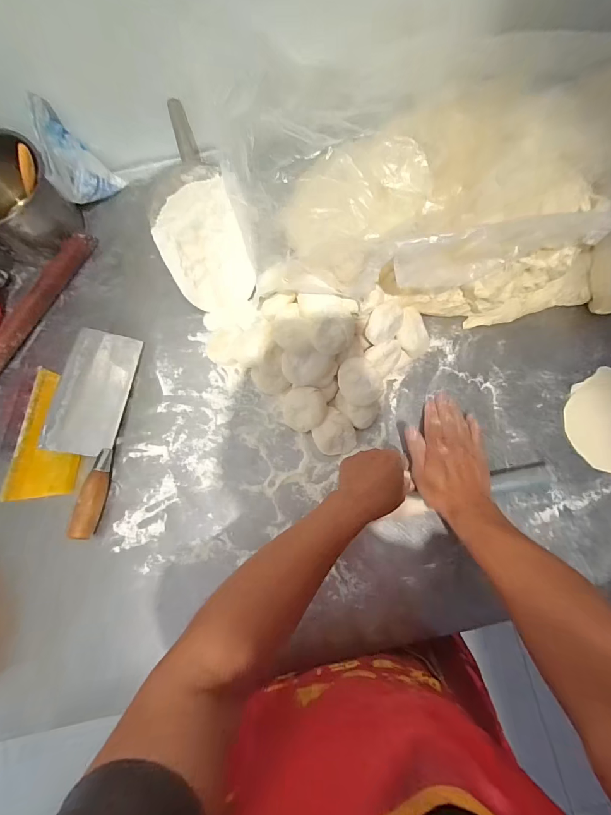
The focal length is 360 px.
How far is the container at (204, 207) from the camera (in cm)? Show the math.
Opposite edges: (168, 99), (242, 304)
Real size ≈ 32.0 cm
Size in the image = sqrt((242 - 168)^2 + (304 - 99)^2) = 218 px
Distance from the camera = focal length * real size / size in the image = 360 * 32.0 / 218 = 52.8 cm
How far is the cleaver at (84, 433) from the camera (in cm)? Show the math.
Opposite edges: (117, 335), (69, 538)
Real size ≈ 29.1 cm
Size in the image = sqrt((117 - 69)^2 + (538 - 335)^2) = 209 px
Distance from the camera = focal length * real size / size in the image = 360 * 29.1 / 209 = 50.1 cm
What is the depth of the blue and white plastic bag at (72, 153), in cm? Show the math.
Opposite edges: (27, 95), (120, 190)
Real size ≈ 19.6 cm
Size in the image = sqrt((120 - 27)^2 + (190 - 95)^2) = 133 px
Distance from the camera = focal length * real size / size in the image = 360 * 19.6 / 133 = 53.1 cm
